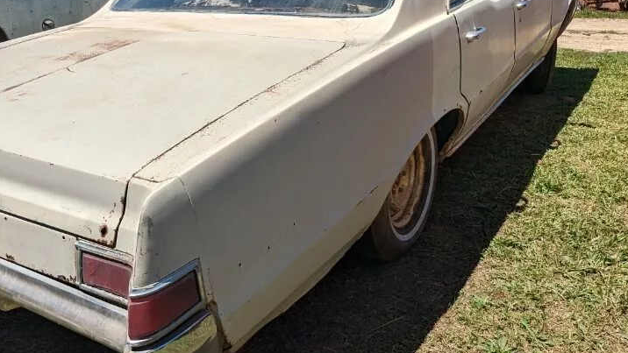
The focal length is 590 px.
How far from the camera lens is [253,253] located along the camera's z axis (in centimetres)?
167

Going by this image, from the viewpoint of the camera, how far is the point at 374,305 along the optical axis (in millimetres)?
2620

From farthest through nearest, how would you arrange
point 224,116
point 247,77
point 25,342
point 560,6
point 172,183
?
1. point 560,6
2. point 25,342
3. point 247,77
4. point 224,116
5. point 172,183

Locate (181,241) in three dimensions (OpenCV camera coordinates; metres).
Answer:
(-0.33, 0.16, 1.44)

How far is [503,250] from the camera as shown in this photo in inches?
118

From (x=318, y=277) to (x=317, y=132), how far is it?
537 millimetres

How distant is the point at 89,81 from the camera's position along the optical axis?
2.09 m

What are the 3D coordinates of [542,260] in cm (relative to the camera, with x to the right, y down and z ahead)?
(109, 41, 291)

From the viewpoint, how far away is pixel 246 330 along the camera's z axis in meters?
1.71

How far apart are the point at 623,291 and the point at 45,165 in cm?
241

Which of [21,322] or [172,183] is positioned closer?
[172,183]

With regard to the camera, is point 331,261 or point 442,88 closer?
point 331,261

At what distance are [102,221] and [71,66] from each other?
109 centimetres

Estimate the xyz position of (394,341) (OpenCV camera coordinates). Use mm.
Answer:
(319, 665, 2401)

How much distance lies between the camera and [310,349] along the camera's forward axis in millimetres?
2371

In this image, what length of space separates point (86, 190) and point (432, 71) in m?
1.66

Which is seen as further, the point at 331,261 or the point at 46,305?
the point at 331,261

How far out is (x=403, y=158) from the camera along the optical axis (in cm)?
244

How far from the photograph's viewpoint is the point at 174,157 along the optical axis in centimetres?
151

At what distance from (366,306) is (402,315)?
0.16 meters

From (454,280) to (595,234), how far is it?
88 cm

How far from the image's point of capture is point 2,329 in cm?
250

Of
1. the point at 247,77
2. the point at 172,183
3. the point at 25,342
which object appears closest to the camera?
the point at 172,183
